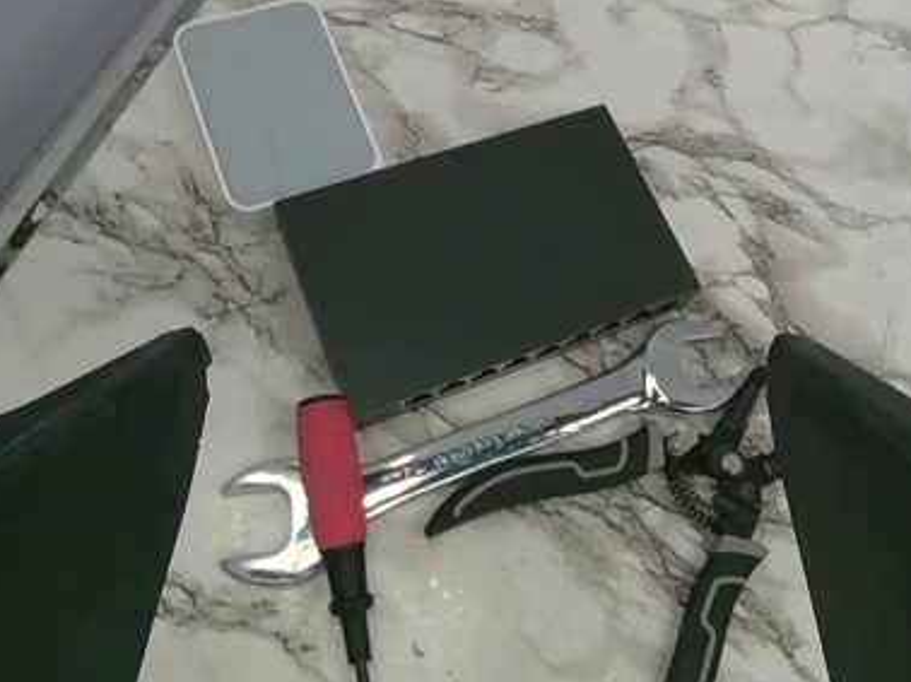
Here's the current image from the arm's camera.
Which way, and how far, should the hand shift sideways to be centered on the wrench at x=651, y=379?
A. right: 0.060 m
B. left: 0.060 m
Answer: A.
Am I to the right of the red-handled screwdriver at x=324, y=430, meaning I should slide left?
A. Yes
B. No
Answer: A.
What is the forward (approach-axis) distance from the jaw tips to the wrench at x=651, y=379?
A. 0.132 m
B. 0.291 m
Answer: A.
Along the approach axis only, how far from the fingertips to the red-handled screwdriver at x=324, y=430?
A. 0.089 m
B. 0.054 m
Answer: A.
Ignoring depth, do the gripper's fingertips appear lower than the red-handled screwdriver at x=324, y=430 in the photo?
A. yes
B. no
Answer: B.
